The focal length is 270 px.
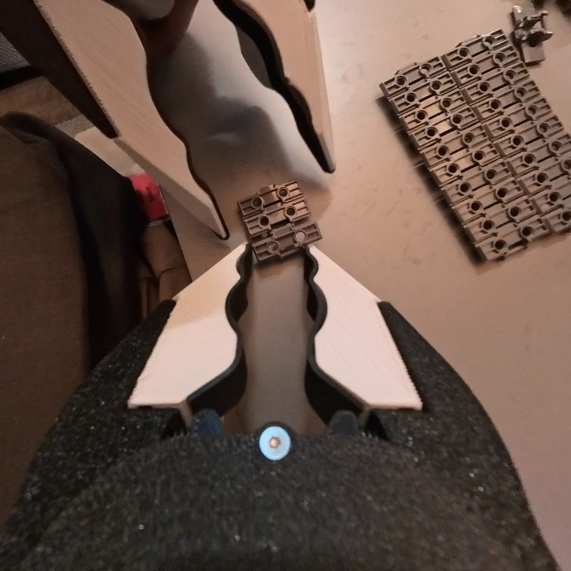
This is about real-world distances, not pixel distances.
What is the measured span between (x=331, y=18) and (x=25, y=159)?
202 mm

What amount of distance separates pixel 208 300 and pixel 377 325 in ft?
0.189

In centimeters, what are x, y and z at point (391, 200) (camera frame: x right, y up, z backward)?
(6.1, 5.1, -15.6)

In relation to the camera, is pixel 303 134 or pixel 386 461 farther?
pixel 303 134

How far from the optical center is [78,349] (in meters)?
0.141

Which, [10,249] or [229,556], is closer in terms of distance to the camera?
[229,556]

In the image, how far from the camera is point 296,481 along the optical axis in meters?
0.049

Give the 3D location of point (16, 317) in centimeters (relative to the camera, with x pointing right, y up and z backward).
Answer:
(-12.5, -1.4, -12.3)

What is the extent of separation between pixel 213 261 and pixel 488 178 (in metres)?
0.165

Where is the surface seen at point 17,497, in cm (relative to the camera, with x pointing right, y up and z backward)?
(-11.3, -8.8, -11.5)

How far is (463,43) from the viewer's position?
5.91 inches

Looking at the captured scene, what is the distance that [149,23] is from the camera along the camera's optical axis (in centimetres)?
12.7

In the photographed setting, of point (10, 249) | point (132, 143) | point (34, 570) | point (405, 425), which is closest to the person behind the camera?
point (34, 570)

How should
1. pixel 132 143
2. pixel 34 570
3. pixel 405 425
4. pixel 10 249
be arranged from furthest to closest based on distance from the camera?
pixel 10 249 → pixel 132 143 → pixel 405 425 → pixel 34 570

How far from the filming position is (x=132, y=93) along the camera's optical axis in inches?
3.71

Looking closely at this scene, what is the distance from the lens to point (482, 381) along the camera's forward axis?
0.149m

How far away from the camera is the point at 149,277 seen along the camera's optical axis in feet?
0.554

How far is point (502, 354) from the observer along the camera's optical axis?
14.9cm

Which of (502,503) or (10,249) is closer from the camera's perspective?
(502,503)

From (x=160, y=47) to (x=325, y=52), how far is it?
9.8 centimetres

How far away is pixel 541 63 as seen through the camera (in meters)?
0.156

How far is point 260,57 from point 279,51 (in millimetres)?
30

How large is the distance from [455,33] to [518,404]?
0.219 m
